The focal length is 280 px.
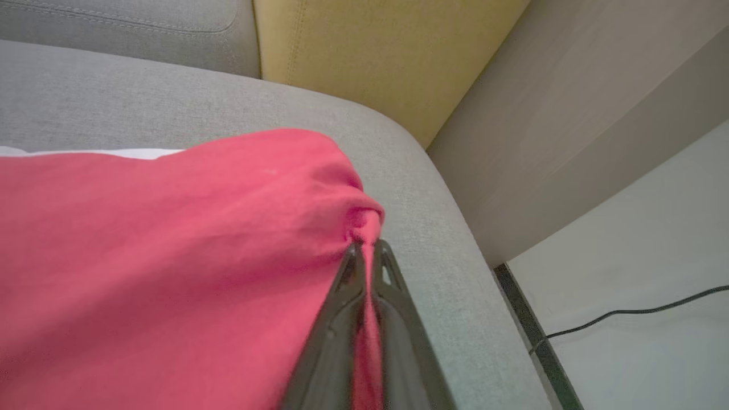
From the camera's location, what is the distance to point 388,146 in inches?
11.44

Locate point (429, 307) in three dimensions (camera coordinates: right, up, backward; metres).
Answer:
(0.043, -0.052, -0.186)

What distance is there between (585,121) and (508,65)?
147 millimetres

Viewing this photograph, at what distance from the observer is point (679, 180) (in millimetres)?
423

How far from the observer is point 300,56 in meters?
0.35

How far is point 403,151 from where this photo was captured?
11.77 inches

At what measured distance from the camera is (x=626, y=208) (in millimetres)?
475

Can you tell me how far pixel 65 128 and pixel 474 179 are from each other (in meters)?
0.50

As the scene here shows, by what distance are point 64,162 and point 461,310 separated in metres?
0.25

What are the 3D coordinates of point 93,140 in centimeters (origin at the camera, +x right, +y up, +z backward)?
(-15.9, 5.1, -15.8)

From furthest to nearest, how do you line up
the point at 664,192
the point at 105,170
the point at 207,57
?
the point at 664,192 → the point at 207,57 → the point at 105,170

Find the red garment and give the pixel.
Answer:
[171, 257]

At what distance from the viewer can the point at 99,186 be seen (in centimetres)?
13.5

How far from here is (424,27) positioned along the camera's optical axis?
1.075 feet

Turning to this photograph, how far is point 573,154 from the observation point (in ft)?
1.16

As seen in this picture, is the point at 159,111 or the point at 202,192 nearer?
the point at 202,192

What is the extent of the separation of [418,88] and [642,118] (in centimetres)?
27.1

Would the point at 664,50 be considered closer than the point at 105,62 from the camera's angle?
No
